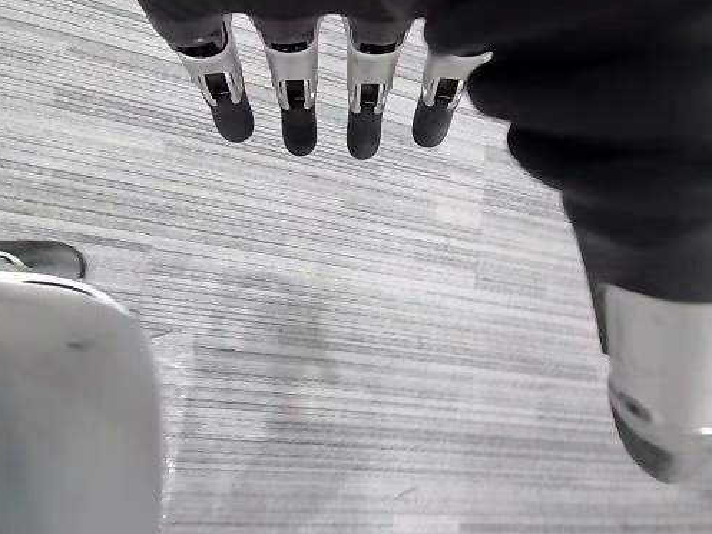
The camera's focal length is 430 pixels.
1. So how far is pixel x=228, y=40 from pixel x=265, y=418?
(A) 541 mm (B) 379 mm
A
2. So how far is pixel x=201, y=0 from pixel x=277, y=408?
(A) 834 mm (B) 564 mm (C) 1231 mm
B
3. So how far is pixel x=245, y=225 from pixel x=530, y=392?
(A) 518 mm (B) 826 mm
A
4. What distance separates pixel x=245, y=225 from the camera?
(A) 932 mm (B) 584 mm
B
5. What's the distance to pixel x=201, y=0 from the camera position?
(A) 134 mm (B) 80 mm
B
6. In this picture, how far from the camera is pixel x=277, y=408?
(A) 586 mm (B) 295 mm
A
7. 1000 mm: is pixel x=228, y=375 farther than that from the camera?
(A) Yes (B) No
B
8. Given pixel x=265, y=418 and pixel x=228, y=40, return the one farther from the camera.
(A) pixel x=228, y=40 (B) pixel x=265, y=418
B
